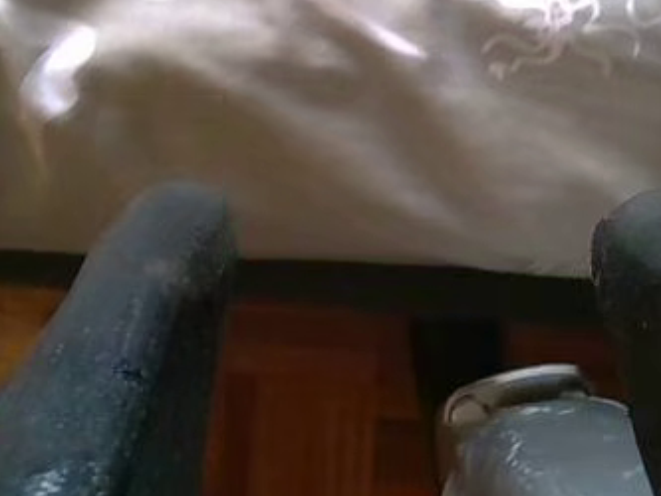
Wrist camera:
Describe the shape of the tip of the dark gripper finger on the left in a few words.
Rounded and blunt
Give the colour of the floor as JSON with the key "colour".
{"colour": "reddish brown"}
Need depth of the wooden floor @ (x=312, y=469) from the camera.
The depth is 726 millimeters.
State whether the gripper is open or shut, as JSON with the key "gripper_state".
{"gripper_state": "open"}
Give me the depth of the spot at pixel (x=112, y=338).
68 millimeters, roughly.
